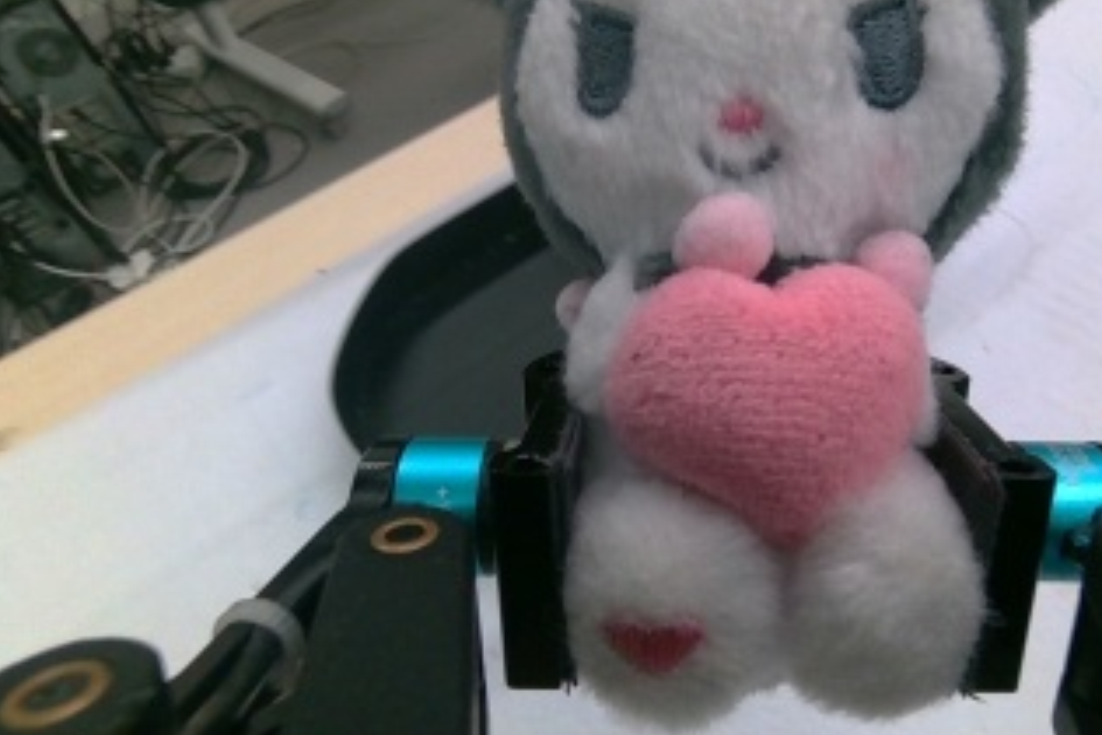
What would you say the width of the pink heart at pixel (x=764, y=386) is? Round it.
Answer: 0.02 meters.
